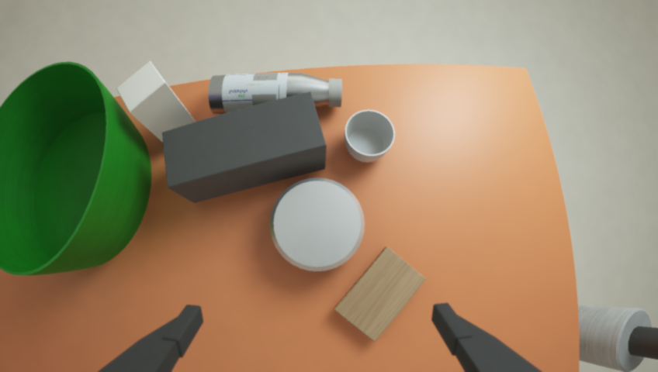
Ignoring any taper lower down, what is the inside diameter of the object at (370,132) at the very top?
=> 5 centimetres
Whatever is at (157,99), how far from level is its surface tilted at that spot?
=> 90°
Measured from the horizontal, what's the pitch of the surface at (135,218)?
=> 82°
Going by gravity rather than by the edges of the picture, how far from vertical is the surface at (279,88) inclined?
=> 71°
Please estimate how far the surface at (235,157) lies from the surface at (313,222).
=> 9 centimetres
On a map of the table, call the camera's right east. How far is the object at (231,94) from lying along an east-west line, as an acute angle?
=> 0°
